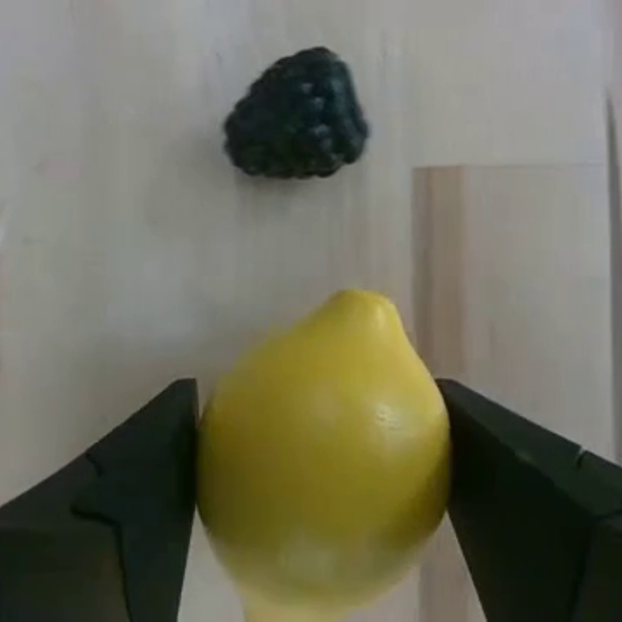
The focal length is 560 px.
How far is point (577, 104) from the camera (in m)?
0.123
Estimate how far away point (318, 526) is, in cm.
8.2
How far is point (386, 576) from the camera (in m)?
0.087
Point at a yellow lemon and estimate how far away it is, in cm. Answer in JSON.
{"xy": [325, 439], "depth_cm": 8.2}
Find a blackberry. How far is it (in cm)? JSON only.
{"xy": [296, 123], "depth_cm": 10.3}
